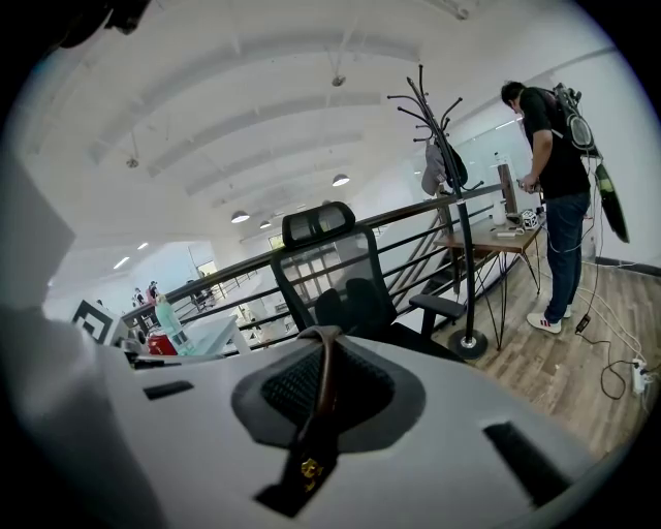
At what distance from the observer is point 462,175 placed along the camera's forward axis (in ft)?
1.918

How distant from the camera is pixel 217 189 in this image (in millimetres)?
3636

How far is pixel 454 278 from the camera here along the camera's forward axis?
3.926 ft

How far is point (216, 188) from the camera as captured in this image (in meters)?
3.596

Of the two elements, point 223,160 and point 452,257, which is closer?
point 452,257

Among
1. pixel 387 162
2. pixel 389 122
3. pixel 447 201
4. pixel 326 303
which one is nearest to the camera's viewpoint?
pixel 326 303

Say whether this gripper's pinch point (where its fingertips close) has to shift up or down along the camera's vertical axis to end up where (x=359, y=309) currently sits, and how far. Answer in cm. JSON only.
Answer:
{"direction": "down", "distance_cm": 17.7}

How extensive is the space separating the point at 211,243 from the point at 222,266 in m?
0.887

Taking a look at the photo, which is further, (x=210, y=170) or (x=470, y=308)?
(x=210, y=170)

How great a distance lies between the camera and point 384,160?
3527mm

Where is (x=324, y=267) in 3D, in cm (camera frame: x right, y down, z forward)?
(-3.1, 3.1, 71.3)

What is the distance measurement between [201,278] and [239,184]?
420.2 centimetres

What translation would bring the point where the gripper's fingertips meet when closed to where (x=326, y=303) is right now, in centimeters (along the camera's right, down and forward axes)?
(-1.4, 14.0, 57.7)

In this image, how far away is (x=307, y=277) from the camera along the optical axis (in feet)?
2.267

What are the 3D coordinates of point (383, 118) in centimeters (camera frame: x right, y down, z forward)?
(121.3, -331.2, 278.4)

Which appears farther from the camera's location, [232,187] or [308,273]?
[232,187]

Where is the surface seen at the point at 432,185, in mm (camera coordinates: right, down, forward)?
(510, -380, 667)

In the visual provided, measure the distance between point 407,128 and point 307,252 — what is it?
3754 mm

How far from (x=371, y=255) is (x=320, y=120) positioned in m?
3.696

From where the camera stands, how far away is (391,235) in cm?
244.0

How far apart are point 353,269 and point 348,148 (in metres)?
4.709

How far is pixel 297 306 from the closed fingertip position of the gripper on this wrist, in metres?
0.588

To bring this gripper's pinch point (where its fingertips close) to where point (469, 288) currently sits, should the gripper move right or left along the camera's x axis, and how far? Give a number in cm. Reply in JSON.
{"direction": "right", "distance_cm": 80.2}

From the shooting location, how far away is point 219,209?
165.69 inches

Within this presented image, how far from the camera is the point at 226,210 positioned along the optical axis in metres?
4.297

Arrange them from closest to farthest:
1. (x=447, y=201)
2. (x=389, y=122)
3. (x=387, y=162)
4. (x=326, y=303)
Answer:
(x=326, y=303)
(x=447, y=201)
(x=389, y=122)
(x=387, y=162)

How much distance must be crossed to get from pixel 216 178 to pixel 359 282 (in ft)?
15.203
